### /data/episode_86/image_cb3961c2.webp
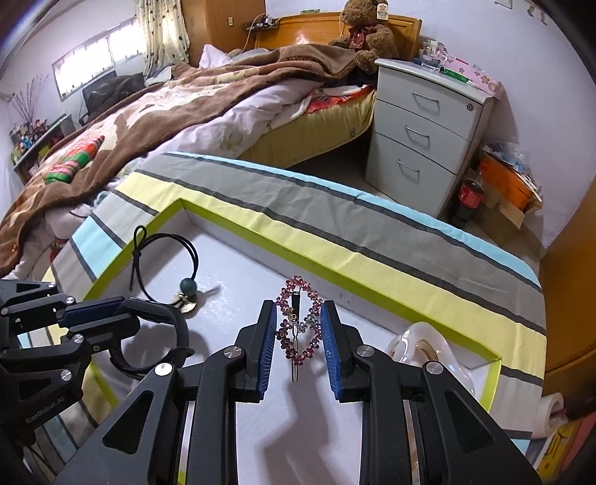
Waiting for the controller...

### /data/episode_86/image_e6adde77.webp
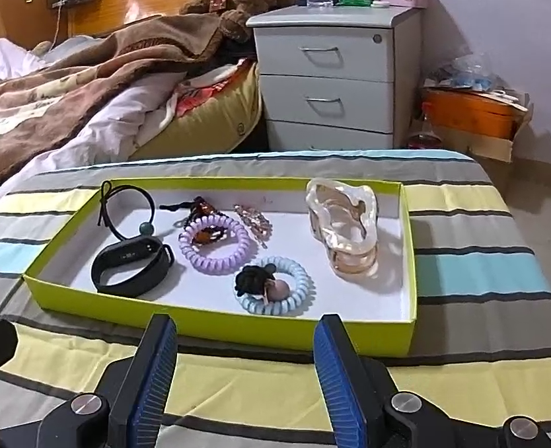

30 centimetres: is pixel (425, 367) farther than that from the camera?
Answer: no
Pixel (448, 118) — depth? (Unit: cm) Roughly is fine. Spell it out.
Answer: one hundred twelve centimetres
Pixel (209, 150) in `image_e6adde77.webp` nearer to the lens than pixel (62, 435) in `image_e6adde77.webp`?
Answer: no
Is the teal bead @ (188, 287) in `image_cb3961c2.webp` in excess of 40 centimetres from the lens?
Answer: no
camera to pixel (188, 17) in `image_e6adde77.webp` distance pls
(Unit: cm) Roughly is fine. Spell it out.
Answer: one hundred sixteen centimetres
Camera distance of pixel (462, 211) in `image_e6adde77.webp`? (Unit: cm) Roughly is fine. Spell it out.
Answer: thirty-four centimetres
